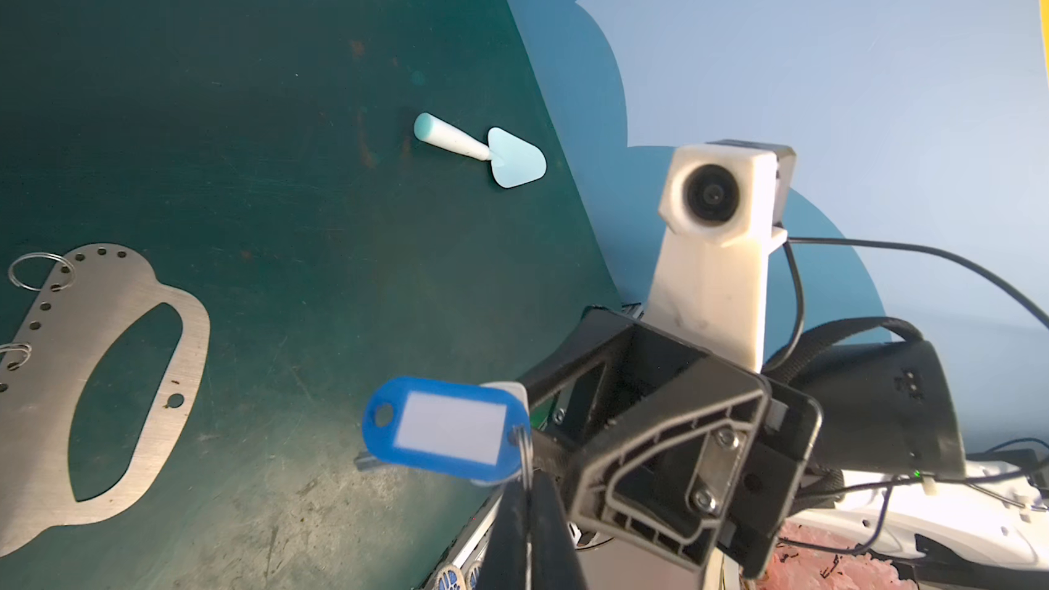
Before I go further, how long is the tag seen at x=438, y=426?
4.5 centimeters
The tag seen at x=438, y=426 from the pale blue spade seen at x=516, y=159, distance?
43.9 centimeters
